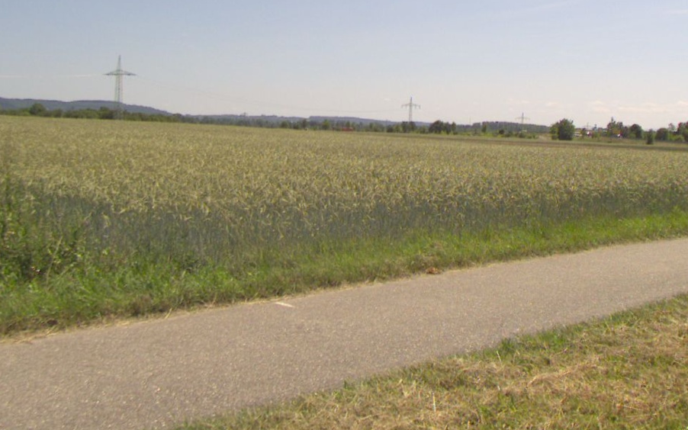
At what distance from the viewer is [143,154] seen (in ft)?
70.9

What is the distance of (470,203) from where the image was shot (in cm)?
1386

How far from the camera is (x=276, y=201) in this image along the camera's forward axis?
11.4 m

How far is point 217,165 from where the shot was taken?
1846 centimetres

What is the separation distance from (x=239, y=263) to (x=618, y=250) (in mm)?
6685

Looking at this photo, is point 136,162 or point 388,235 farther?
point 136,162

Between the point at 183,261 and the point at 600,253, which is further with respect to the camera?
the point at 600,253

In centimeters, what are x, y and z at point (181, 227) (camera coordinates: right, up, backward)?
(-219, -16, -1020)

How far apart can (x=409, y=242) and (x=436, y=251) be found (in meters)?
0.45

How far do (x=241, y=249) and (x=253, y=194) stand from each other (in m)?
2.07

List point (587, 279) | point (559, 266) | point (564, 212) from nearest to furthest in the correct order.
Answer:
point (587, 279)
point (559, 266)
point (564, 212)

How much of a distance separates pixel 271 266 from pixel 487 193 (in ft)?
17.3

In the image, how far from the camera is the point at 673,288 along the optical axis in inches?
373

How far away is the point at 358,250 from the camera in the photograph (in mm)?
10754

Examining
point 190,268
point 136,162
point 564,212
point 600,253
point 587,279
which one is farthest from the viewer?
point 136,162

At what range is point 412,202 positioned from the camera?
1420 centimetres

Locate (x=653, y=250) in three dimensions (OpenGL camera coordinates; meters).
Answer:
(5.12, -0.55, -12.78)

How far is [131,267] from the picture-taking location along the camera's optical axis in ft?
28.8

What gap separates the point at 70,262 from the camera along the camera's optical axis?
28.9ft

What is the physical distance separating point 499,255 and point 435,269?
1563mm

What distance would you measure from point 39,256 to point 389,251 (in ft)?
15.0

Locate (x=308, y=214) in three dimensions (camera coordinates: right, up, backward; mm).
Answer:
(-538, 9, -11322)
